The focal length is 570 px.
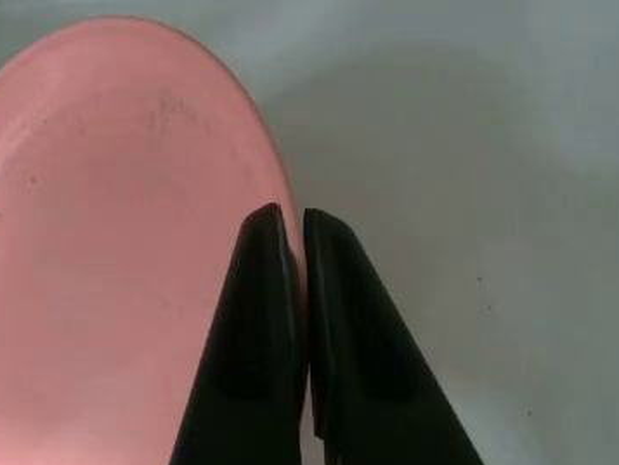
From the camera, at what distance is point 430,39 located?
352 mm

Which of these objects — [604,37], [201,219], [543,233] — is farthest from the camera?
[604,37]

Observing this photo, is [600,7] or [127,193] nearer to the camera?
[127,193]

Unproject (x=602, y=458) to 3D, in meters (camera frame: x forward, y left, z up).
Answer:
(0.153, -0.077, -0.060)

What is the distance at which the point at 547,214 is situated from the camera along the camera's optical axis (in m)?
0.221

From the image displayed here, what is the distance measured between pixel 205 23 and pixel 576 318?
36.2cm

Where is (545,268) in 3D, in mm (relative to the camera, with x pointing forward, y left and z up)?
(201, -80, -12)

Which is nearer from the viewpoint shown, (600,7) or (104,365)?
(104,365)

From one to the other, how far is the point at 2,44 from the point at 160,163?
0.441 m

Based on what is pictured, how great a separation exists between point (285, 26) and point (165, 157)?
291 mm

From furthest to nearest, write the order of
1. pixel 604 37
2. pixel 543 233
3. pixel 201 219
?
pixel 604 37 → pixel 543 233 → pixel 201 219

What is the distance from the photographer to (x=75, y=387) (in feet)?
0.517

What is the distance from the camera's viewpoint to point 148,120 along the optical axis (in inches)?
5.87

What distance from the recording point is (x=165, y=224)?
149 millimetres

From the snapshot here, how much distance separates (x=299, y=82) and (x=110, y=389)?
9.38 inches

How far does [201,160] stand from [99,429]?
0.081m

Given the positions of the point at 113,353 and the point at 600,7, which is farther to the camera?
the point at 600,7

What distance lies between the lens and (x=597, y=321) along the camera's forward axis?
7.16 inches

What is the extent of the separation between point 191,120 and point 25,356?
0.091m

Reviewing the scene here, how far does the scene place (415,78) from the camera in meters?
0.323

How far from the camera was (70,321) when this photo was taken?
0.530 ft

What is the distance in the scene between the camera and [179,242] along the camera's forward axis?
0.481 feet

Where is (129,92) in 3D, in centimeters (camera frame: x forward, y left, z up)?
(15.2, 5.0, 3.9)
